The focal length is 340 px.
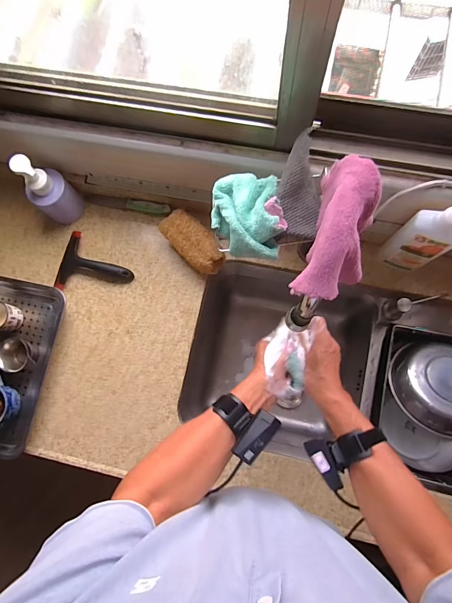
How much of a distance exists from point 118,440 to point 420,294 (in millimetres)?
693

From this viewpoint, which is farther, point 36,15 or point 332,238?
point 36,15

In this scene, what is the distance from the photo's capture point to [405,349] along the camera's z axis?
2.355ft

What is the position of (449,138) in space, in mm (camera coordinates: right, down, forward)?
(471, -343, 734)

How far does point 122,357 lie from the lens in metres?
0.72

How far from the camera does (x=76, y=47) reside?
896 millimetres

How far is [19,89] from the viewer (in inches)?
23.77

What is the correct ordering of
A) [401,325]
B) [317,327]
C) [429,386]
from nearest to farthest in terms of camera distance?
[317,327], [429,386], [401,325]

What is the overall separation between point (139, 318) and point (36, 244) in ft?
0.99

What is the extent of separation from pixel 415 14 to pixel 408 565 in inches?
36.79

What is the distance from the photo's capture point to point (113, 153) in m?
0.69

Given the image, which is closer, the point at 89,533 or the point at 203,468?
the point at 89,533

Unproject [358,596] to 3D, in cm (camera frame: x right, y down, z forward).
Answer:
(11.6, 25.9, 28.2)

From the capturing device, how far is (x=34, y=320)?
28.45 inches

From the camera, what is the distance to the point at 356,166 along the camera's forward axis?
0.38 meters

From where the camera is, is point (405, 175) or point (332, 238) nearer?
point (332, 238)

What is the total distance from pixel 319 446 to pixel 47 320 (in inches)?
23.74

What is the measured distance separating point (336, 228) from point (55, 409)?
26.36 inches

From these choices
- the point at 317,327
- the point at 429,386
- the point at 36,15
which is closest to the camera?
the point at 317,327

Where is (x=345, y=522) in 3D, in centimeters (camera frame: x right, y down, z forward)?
(22.5, 41.6, 61.3)

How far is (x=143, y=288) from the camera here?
0.74 m

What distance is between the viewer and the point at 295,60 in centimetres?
42.0

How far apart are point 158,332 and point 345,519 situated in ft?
1.70
